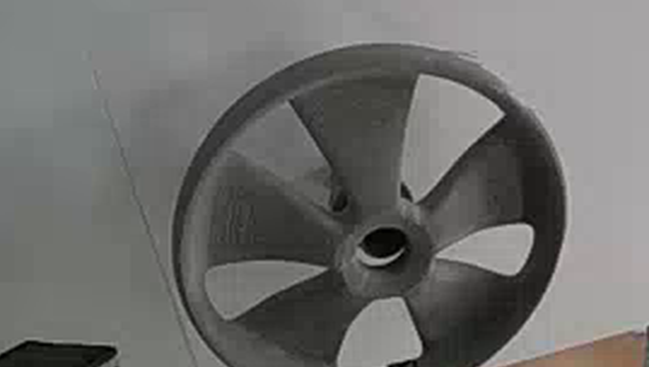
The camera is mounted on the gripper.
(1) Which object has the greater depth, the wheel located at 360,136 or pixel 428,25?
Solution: Pixel 428,25, it's more distant.
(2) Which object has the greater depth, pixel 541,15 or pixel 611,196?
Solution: Pixel 611,196, it's more distant.
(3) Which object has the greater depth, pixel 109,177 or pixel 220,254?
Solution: Pixel 109,177, it's more distant.
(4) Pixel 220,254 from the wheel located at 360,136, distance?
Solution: That's roughly 134 mm.
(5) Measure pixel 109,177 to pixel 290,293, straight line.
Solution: About 191 mm, straight-line.
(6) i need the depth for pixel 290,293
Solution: The depth is 416 mm.
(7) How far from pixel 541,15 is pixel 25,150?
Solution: Approximately 462 mm.
